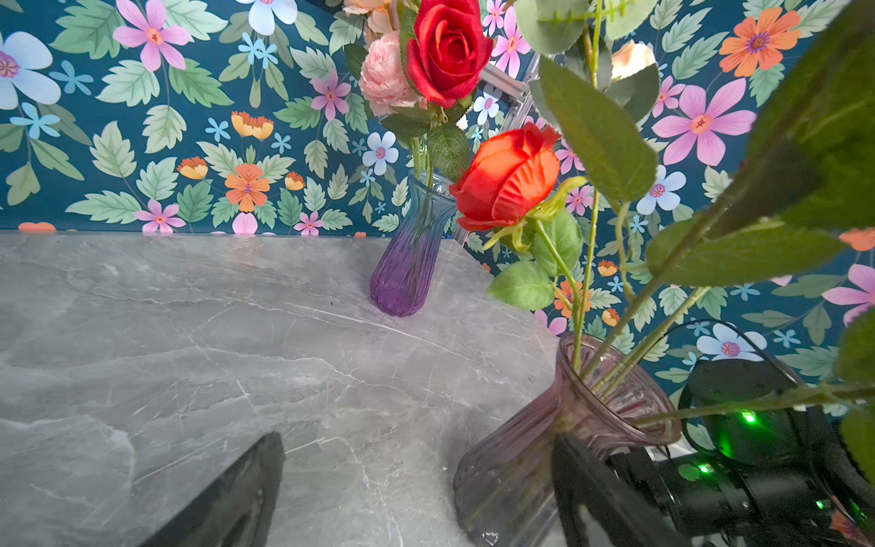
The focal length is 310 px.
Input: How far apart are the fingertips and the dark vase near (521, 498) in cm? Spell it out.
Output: twenty-four centimetres
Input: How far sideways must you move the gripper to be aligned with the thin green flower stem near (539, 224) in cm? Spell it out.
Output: right by nine centimetres
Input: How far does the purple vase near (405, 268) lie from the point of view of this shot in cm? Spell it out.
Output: fifty centimetres
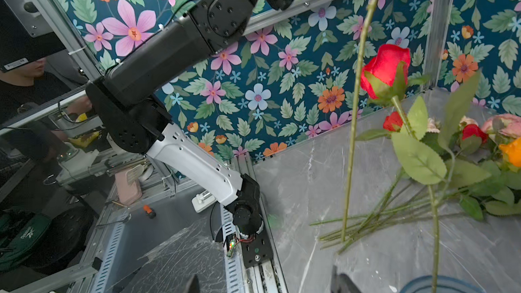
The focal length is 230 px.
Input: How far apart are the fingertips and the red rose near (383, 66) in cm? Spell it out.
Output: twenty-six centimetres
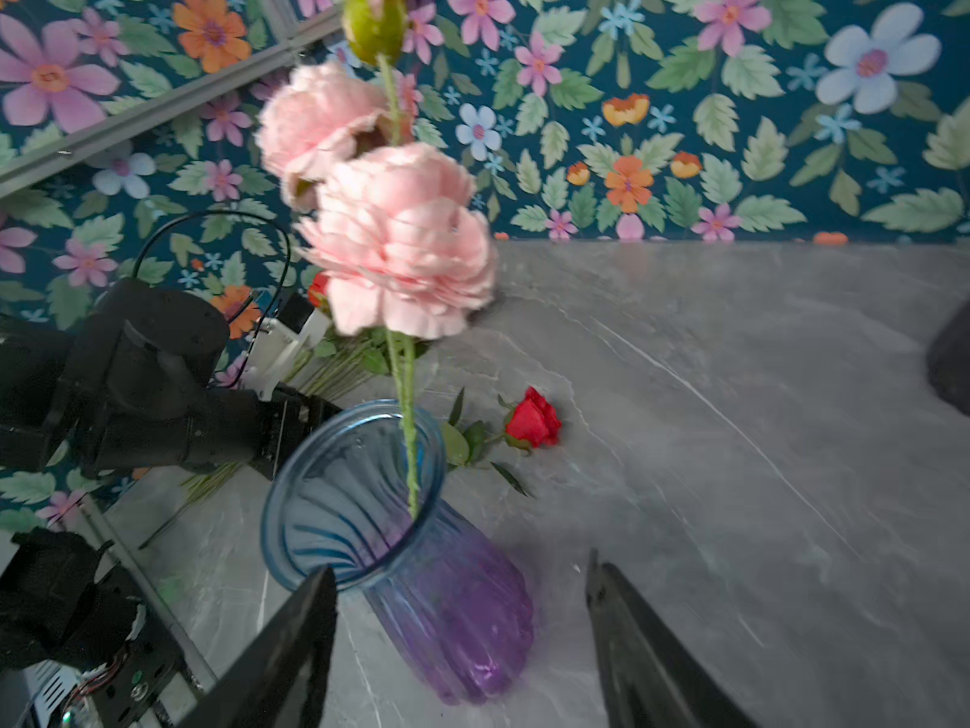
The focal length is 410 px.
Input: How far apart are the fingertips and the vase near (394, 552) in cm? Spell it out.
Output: nine centimetres
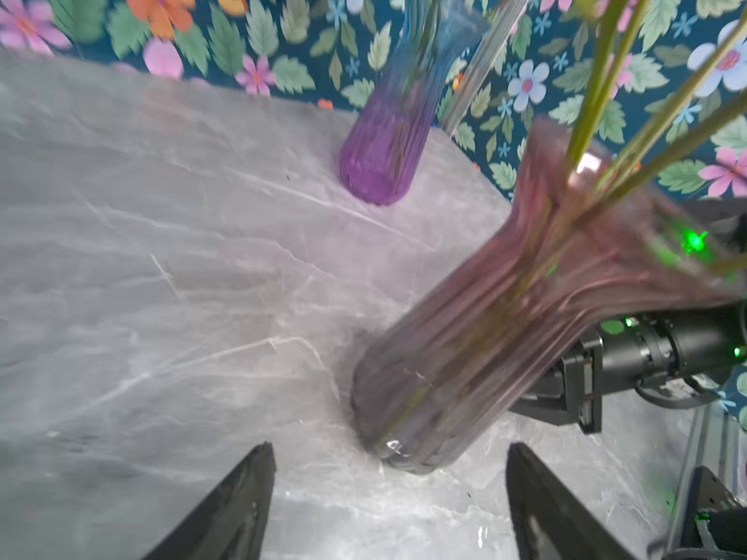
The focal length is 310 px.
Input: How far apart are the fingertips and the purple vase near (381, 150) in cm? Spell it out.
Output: thirty-six centimetres
